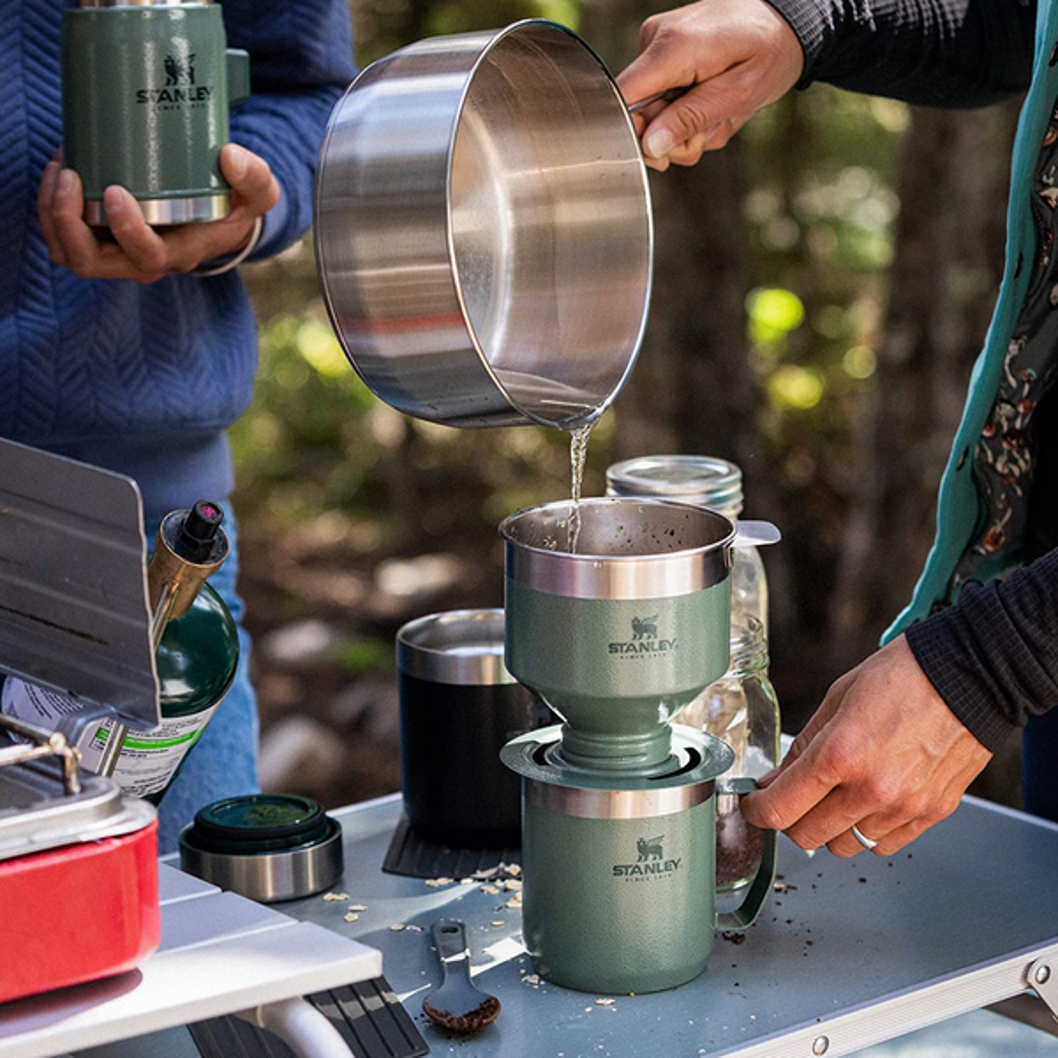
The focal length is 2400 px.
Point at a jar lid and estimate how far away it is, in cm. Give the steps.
Location: (263, 847)
Endpoints: (180, 841), (341, 850)
Size in the image = √((341 − 180)² + (850 − 841)²) = 161 px
True size ≈ 7.5 cm
Distance = focal length × true size ÷ size in the image = 2400 × 7.5 ÷ 161 = 111.8 cm
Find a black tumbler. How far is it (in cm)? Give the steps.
Location: (461, 729)
Endpoints: (452, 610), (469, 847)
Size in the image = √((469 − 452)² + (847 − 610)²) = 238 px
True size ≈ 11.5 cm
Distance = focal length × true size ÷ size in the image = 2400 × 11.5 ÷ 238 = 116.0 cm
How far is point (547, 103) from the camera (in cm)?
113.2
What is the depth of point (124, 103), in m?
1.116
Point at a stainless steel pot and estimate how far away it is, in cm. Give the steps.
Location: (485, 228)
Endpoints: (471, 34), (503, 422)
Size in the image = √((503 − 471)² + (422 − 34)²) = 389 px
True size ≈ 18.0 cm
Distance = focal length × true size ÷ size in the image = 2400 × 18.0 ÷ 389 = 111.1 cm
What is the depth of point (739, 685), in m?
1.154
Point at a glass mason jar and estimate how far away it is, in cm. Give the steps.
Location: (748, 739)
Endpoints: (734, 887), (752, 619)
Size in the image = √((752 − 734)² + (887 − 619)²) = 269 px
True size ≈ 12.9 cm
Distance = focal length × true size ÷ size in the image = 2400 × 12.9 ÷ 269 = 115.1 cm
